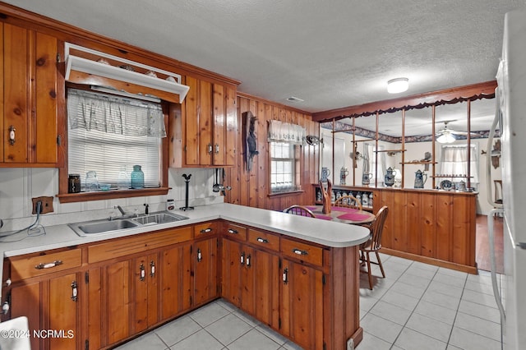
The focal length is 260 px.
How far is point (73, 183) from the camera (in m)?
2.295
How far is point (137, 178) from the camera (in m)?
2.740
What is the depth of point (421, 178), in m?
4.156
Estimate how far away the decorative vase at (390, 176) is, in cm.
441.0
